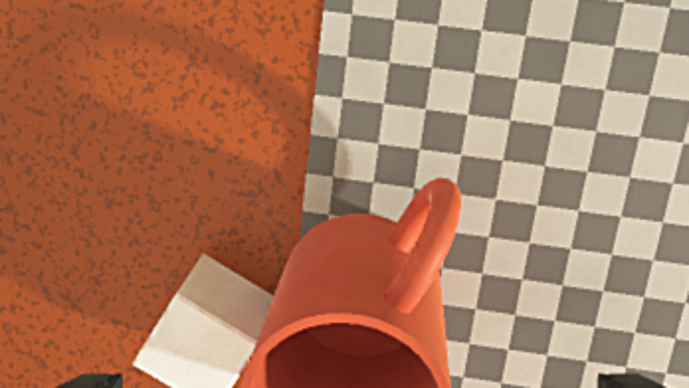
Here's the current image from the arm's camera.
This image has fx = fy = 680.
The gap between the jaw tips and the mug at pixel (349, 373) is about 14 centimetres.
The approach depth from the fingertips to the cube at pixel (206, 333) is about 11 centimetres.
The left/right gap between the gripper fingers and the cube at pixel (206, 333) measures 6 centimetres to the left.
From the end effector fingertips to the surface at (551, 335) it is 17 centimetres.
